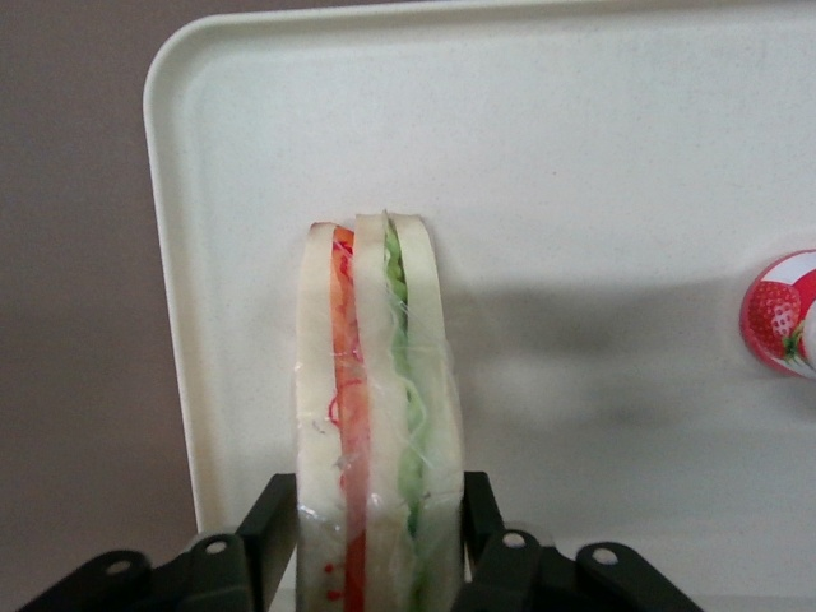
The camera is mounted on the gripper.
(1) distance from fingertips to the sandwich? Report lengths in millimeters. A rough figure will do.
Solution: 39mm from the fingertips.
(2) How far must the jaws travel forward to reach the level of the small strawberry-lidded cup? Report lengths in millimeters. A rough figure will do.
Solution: About 18mm, forward only.
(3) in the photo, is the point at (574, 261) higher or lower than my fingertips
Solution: In the photo, the point at (574, 261) appears higher than the fingertips.
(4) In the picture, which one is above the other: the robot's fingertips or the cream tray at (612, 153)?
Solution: The cream tray at (612, 153) appears above the robot's fingertips in the picture.
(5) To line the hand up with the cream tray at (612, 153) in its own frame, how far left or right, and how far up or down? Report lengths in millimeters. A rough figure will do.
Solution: It's 89mm to the right and 108mm up in the gripper's frame.
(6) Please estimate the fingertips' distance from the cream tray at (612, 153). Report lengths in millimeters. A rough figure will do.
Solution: About 147mm straight-line.
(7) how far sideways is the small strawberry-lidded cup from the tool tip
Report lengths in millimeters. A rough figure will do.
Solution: 142mm to the right, more or less.
